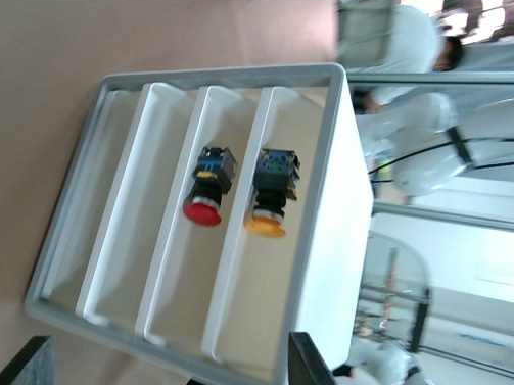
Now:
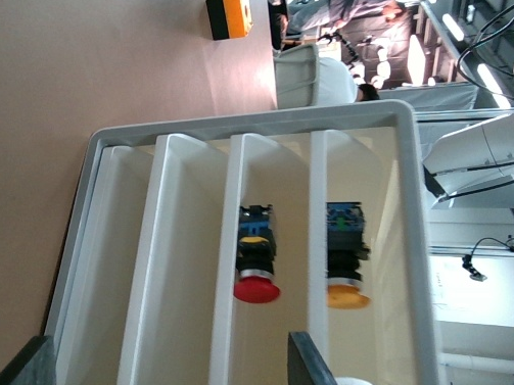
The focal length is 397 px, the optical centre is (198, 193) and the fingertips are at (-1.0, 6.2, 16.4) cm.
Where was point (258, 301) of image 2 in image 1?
[202, 224]
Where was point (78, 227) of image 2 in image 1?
[80, 153]
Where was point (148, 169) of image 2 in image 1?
[134, 111]
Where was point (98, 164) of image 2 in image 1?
[102, 105]
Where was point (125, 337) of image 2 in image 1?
[97, 239]
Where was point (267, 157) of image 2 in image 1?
[236, 107]
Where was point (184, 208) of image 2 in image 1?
[164, 146]
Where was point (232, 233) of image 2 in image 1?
[185, 167]
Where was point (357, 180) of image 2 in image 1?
[304, 132]
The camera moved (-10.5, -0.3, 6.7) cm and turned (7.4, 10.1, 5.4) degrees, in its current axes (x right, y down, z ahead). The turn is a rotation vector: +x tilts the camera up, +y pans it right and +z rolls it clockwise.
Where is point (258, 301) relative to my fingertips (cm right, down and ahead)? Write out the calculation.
In image 1: (202, 224)
Lens distortion: small
Without the rotation = (202, 224) rotated by (-7.4, -10.1, -5.4) degrees = (136, 280)
Parallax in x = 136 - 258 = -122 px
Pixels from centre = 136 - 198 = -62 px
Depth = (focal length * move right - pixels from centre * move ahead) / parallax = (397 * (-10.5) - (-62) * 6.7) / (-122) = (-4168.5 - (-415.4)) / (-122) = -3753.1 / (-122) = 30.8 cm
Right of the camera = (x - centre x) * depth / focal length = (258 - 198) * 30.8 / 397 = 4.7 cm
Down from the camera = (y - centre y) * depth / focal length = (301 - 193) * 30.8 / 397 = 8.4 cm
From the fingertips = (right, down, depth) - fingertips = (4.7, 8.4, 30.8) - (-1.0, 6.2, 16.4) = (5.7, 2.2, 14.4) cm
Would the fingertips close on that exact spot? no
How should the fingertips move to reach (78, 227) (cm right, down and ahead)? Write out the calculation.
In image 1: (80, 153)
Lens distortion: small
Without the rotation = (80, 153) rotated by (-7.4, -10.1, -5.4) degrees = (-2, 219)
Parallax in x = -2 - 78 = -80 px
Pixels from centre = -2 - 198 = -200 px
Depth = (focal length * move right - pixels from centre * move ahead) / parallax = (397 * (-10.5) - (-200) * 6.7) / (-80) = (-4168.5 - (-1340)) / (-80) = -2828.5 / (-80) = 35.4 cm
Right of the camera = (x - centre x) * depth / focal length = (78 - 198) * 35.4 / 397 = -10.7 cm
Down from the camera = (y - centre y) * depth / focal length = (227 - 193) * 35.4 / 397 = 3.0 cm
From the fingertips = (right, down, depth) - fingertips = (-10.7, 3.0, 35.4) - (-1.0, 6.2, 16.4) = (-9.7, -3.2, 19.0) cm
Would the fingertips close on that exact spot? no
